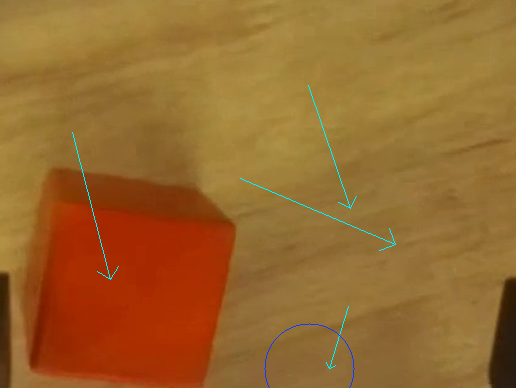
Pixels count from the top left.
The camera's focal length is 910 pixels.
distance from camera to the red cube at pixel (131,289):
15.9 cm.
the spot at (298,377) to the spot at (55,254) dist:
7.4 cm.
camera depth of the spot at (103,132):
18.1 cm.
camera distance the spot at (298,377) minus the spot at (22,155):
2.9 cm.
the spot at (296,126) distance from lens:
19.3 cm.
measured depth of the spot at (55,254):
15.4 cm.
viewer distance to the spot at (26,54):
17.3 cm.
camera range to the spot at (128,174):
18.4 cm.
